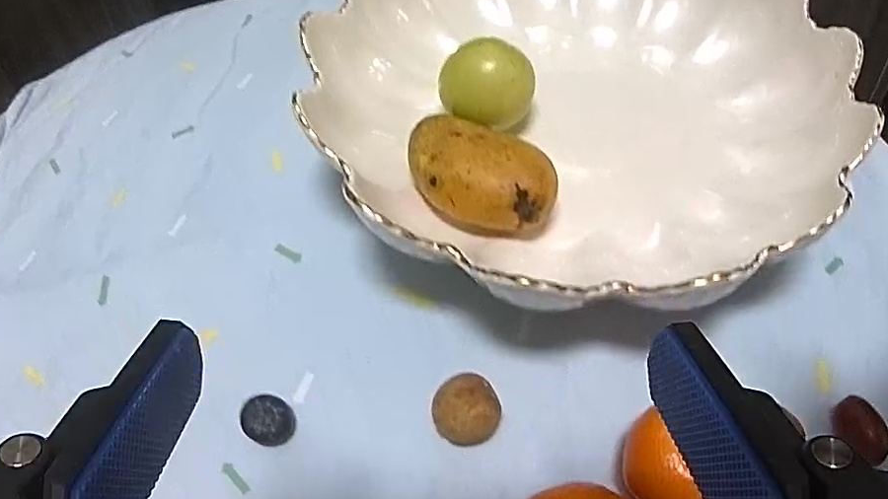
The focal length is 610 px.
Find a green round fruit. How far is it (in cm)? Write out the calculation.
Position in the image: (485, 84)
Edges: (442, 66), (533, 96)
Size in pixels = sqrt((533 - 442)^2 + (96 - 66)^2) = 96 px
Real size: about 4.7 cm
Depth = focal length * real size / size in pixels = 610 * 4.7 / 96 = 29.9 cm
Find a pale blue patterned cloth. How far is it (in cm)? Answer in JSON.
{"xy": [114, 180], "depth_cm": 32.1}
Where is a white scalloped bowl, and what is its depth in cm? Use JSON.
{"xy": [686, 41], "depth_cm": 34.0}
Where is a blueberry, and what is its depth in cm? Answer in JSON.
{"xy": [266, 418], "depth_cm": 21.6}
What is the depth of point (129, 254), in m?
0.286
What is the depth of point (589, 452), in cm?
20.7
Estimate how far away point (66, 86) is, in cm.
38.8
